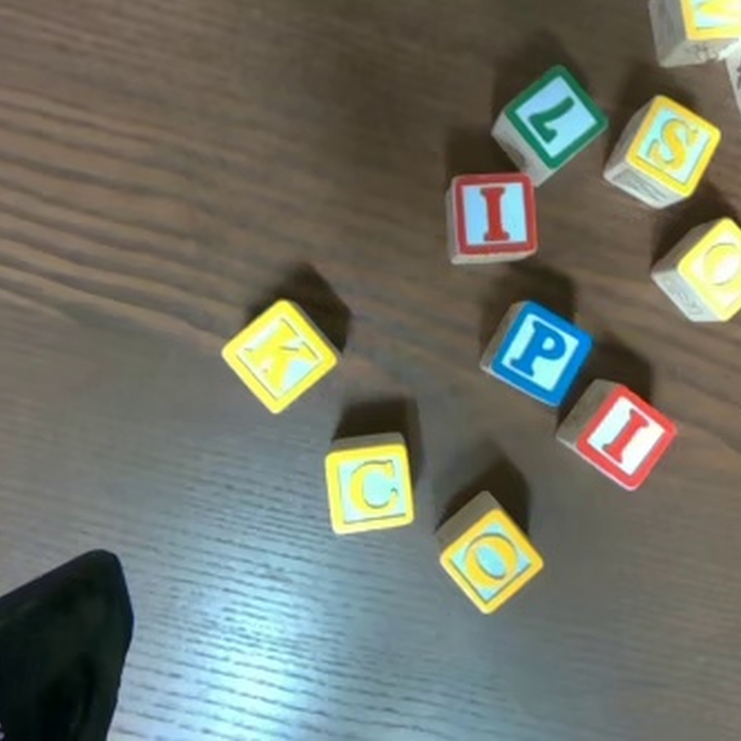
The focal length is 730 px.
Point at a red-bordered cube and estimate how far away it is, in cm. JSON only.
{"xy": [617, 429], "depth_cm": 27.4}
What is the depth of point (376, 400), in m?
0.292
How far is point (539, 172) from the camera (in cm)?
27.9
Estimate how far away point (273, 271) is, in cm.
28.6
